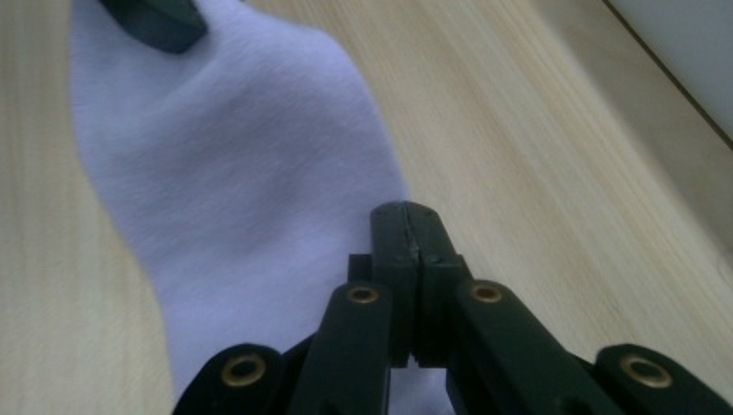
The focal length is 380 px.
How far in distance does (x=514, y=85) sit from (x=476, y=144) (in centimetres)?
3.4

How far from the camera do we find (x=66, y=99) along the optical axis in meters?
0.150

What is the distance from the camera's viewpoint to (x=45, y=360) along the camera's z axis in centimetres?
11.1

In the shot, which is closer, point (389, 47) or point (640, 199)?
point (640, 199)

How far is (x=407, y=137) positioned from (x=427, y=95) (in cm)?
2.2

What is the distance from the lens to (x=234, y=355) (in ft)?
0.188

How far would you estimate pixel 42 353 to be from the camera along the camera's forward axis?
4.42 inches

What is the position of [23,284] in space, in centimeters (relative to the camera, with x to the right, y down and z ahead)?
(-11.0, 2.5, 12.0)

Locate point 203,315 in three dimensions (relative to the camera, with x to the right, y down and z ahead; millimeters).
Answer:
(-43, 29, 99)

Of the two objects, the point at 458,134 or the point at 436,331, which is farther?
the point at 458,134

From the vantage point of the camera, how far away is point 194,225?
0.372ft

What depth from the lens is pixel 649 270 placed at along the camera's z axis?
12.2 cm

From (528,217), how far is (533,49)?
3.15 inches

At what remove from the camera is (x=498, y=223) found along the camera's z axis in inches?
5.08

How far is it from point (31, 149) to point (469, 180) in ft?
0.538

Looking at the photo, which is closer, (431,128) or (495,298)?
(495,298)

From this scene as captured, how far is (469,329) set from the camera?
0.061m

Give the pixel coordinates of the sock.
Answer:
[234, 173]
